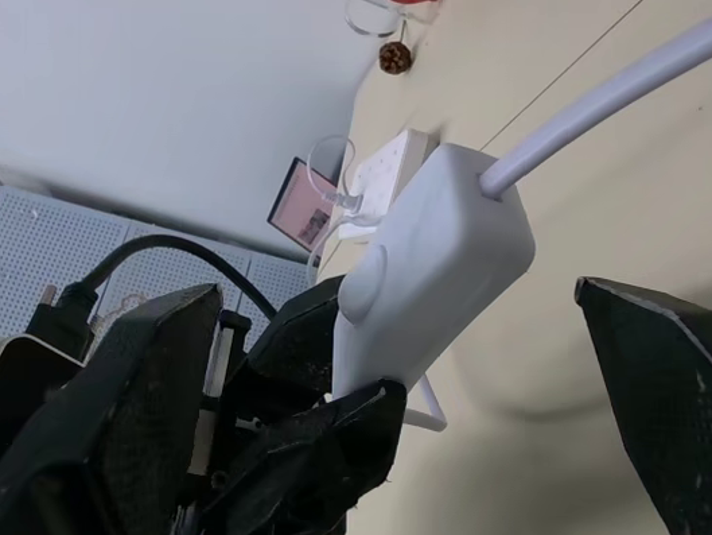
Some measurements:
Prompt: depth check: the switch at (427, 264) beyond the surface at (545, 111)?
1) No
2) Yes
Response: 1) No

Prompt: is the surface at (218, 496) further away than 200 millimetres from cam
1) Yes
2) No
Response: 2) No

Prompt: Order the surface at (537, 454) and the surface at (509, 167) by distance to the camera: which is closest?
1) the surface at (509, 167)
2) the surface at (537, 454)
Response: 1) the surface at (509, 167)

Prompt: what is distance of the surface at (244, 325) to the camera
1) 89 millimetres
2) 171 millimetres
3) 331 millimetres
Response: 2) 171 millimetres

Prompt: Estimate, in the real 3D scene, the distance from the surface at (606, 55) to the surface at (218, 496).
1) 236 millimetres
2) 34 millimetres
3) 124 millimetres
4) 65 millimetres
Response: 1) 236 millimetres

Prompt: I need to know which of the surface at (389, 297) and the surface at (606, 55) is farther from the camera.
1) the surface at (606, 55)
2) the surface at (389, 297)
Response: 1) the surface at (606, 55)

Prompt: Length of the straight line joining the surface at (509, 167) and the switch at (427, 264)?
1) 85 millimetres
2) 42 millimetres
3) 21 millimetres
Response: 3) 21 millimetres

